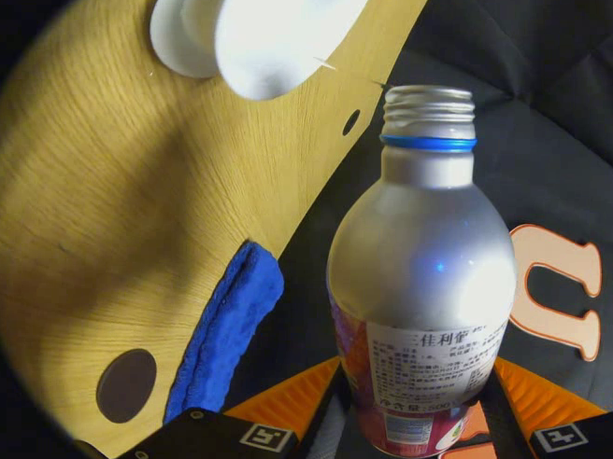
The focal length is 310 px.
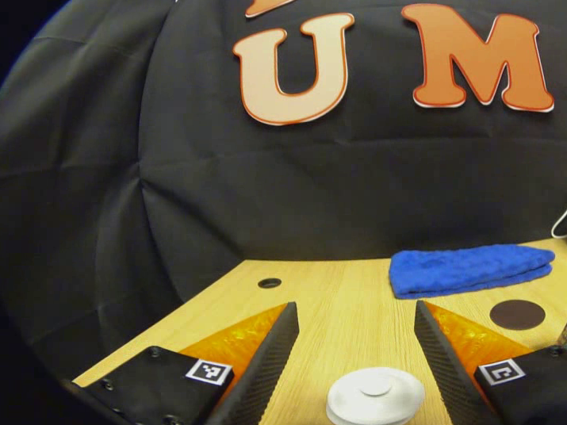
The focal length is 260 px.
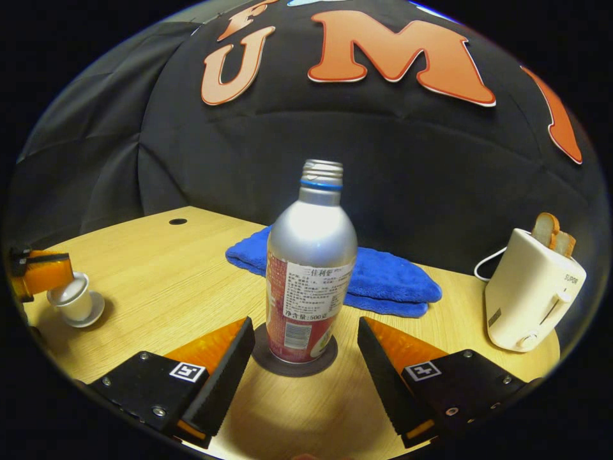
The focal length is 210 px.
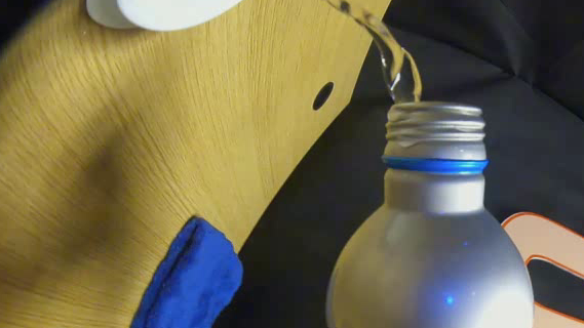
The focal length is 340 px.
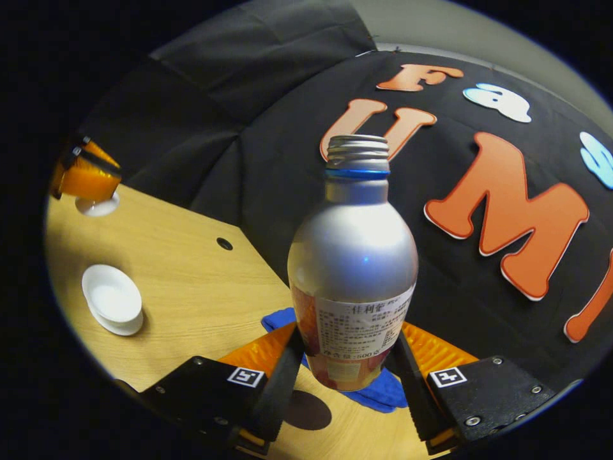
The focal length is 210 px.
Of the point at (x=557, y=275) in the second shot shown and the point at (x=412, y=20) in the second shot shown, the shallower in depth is the point at (x=557, y=275) in the second shot shown.
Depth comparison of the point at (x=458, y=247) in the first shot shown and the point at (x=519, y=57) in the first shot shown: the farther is the point at (x=519, y=57) in the first shot shown.
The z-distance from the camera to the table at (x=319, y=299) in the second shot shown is 19.1 inches.
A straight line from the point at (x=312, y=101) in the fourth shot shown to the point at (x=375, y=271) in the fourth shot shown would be 16.8 inches long.
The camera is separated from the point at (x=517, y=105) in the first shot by 20.7 inches.
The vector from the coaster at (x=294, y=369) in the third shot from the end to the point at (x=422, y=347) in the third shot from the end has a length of 4.1 inches.
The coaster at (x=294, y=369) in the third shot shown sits 5.1 inches from the camera.
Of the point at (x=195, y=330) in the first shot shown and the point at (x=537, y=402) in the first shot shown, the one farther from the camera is the point at (x=195, y=330) in the first shot shown.
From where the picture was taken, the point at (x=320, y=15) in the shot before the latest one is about 13.2 inches away.
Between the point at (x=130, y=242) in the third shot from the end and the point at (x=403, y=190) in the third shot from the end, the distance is 21.5 inches.
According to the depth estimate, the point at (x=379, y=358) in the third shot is 3.4 inches from the camera.
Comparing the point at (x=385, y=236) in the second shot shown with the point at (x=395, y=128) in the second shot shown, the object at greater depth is the point at (x=385, y=236) in the second shot shown.
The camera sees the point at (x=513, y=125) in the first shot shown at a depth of 20.4 inches.
